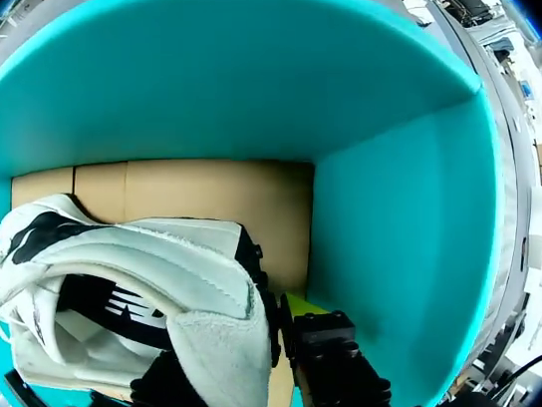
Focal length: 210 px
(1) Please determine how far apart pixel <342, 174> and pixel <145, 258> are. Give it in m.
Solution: 0.107 m
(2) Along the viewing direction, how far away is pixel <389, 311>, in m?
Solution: 0.068 m
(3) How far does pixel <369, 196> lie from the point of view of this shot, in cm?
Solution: 9.0 cm
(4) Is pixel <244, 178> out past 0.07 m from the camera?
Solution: Yes
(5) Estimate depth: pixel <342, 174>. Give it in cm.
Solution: 11.7 cm
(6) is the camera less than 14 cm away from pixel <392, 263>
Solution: Yes
